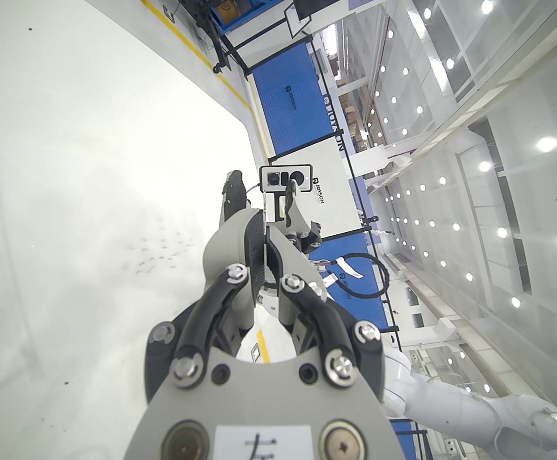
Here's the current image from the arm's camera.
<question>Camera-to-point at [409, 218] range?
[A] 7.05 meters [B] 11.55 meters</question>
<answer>A</answer>
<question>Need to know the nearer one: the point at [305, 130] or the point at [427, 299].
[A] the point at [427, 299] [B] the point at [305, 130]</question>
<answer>B</answer>
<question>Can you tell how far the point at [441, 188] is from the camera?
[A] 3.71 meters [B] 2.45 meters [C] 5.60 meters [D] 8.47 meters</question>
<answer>C</answer>
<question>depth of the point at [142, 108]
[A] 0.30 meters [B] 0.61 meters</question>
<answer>A</answer>
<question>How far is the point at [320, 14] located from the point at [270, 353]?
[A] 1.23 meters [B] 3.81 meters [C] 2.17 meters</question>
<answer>B</answer>
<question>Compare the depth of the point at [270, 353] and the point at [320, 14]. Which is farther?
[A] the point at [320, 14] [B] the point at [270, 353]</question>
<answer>A</answer>
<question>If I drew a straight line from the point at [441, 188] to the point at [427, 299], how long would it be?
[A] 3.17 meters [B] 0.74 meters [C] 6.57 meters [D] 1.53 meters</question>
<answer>A</answer>
